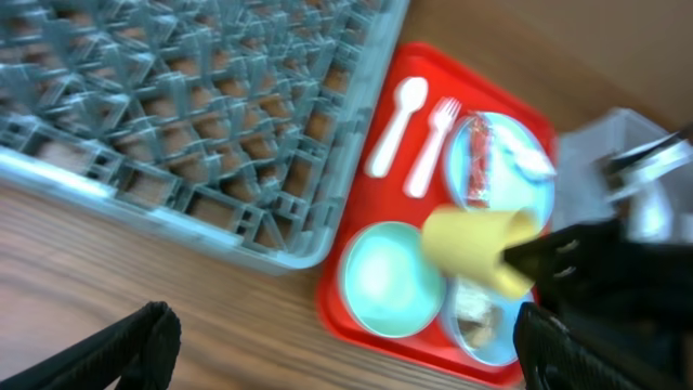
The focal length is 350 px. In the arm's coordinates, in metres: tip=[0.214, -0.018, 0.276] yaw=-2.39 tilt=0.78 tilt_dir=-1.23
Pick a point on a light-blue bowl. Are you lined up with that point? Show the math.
Light-blue bowl: at (391, 283)
Going straight down, the gripper lands at: (242, 290)
Offset right in the image ~ 0.169 m
Offset up in the image ~ 0.009 m
Image right, in the arm's axes = (cos(yaw), sin(yaw)) = (cos(-2.39), sin(-2.39)) = (-0.731, -0.683)
Image up, in the arm's axes = (-sin(yaw), cos(yaw)) = (0.683, -0.731)
Move = offset right * image right + offset up * image up = 0.169 * (-0.731, -0.683) + 0.009 * (0.683, -0.731) = (-0.117, -0.122) m
Goal = tip + move = (0.214, -0.018) + (-0.117, -0.122) = (0.097, -0.140) m
Distance to move = sqrt((-0.117)**2 + (-0.122)**2) = 0.169 m
Lined up (within 0.02 m)? 0.169 >= 0.02, so no
